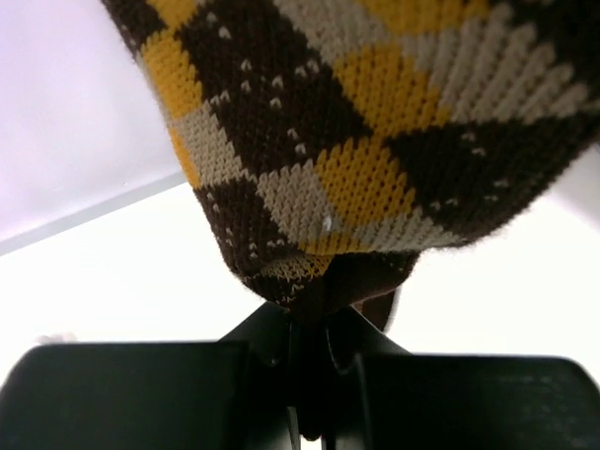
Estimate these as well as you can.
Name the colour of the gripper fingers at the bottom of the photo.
The gripper fingers are black.
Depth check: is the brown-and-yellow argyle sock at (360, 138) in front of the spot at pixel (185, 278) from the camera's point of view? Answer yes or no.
yes
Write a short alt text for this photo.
A robot gripper pinches a patterned knitted item above a bright white surface.
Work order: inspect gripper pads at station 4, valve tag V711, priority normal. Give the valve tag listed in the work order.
V711
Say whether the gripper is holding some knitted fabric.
Yes, it is.
